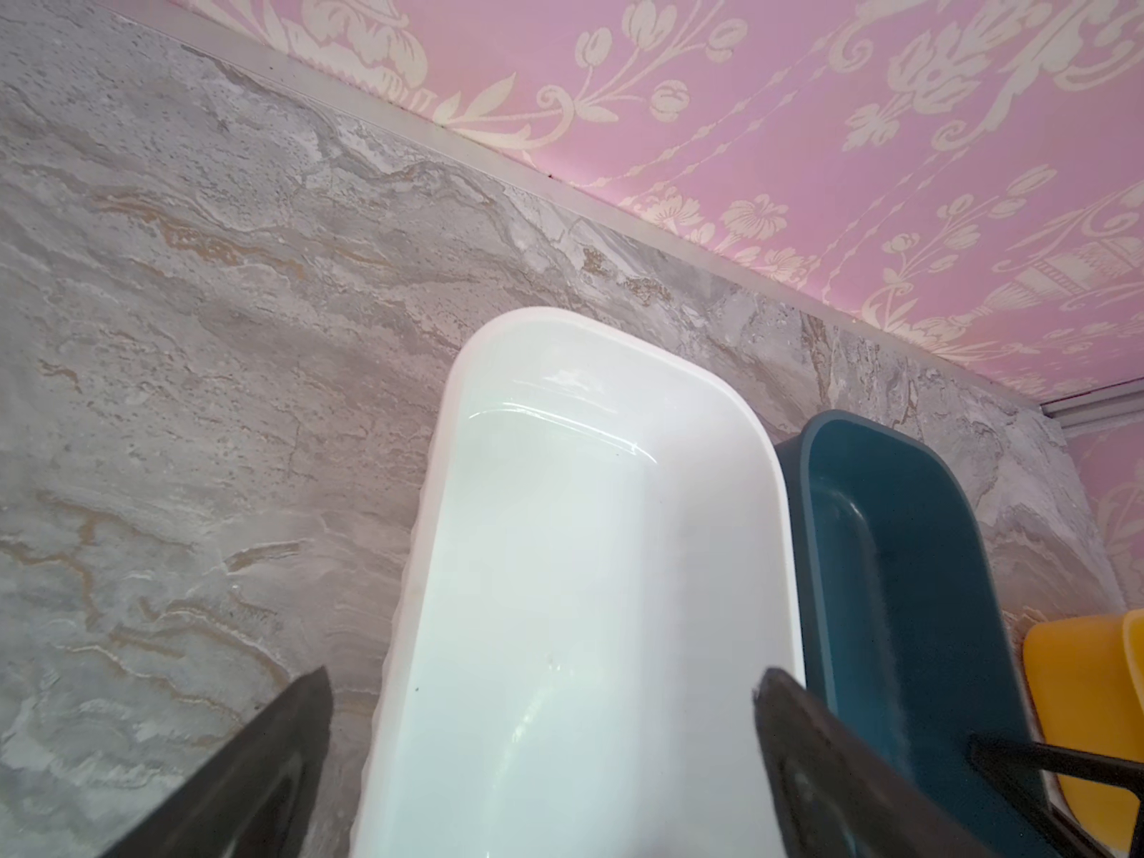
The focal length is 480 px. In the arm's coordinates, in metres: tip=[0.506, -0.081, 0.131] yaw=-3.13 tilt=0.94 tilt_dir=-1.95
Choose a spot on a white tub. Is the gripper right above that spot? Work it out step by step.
White tub: at (599, 609)
Going straight down, the gripper lands at: (403, 664)
Error right in the image: about 0.090 m
Error up in the image: about 0.020 m
Image right, in the arm's axes = (cos(yaw), sin(yaw)) = (cos(-3.13), sin(-3.13)) = (-1.000, -0.012)
Image up, in the arm's axes = (-sin(yaw), cos(yaw)) = (0.012, -1.000)
Move = error right * image right + error up * image up = 0.090 * (-1.000, -0.012) + 0.020 * (0.012, -1.000) = (-0.090, -0.021) m
Goal = tip + move = (0.506, -0.081) + (-0.090, -0.021) = (0.416, -0.102) m
Distance to move = sqrt((-0.090)^2 + (-0.021)^2) = 0.092 m
Lined up (within 0.02 m)? 0.092 >= 0.02, so no
